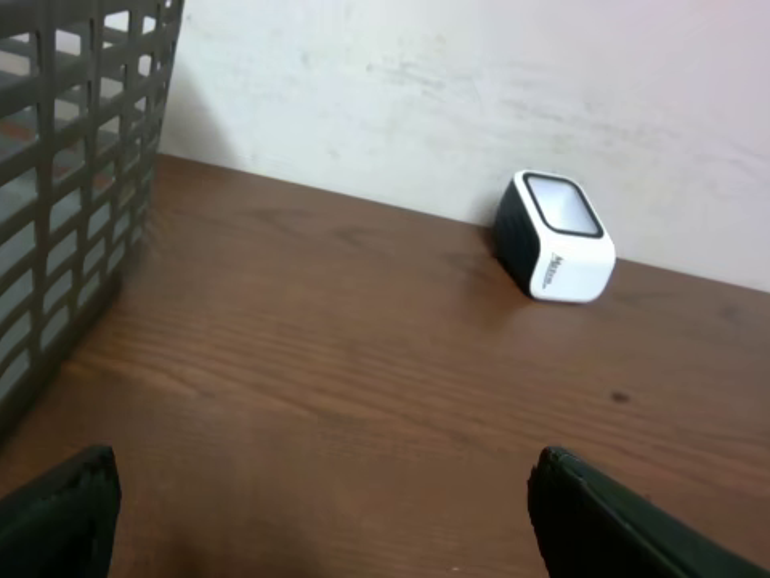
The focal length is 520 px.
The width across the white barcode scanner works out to 118 mm.
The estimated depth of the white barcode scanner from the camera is 479 mm.
